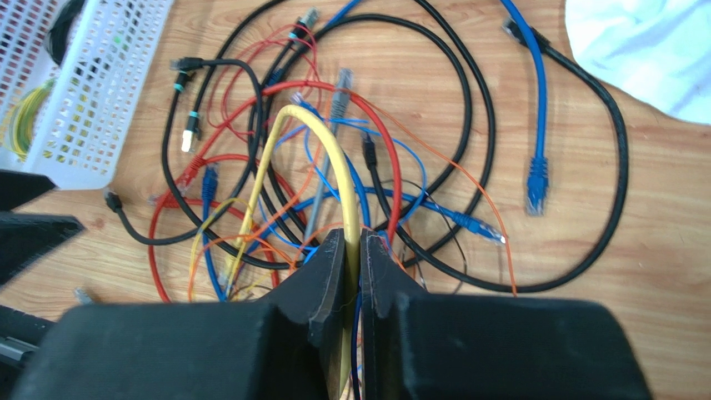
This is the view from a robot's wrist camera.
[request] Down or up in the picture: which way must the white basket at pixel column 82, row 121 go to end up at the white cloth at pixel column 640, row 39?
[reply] up
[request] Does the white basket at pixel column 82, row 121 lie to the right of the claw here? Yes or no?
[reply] no
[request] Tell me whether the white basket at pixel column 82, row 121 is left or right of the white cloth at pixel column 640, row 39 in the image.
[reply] left
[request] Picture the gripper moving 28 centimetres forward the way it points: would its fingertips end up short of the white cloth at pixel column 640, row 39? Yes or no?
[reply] no
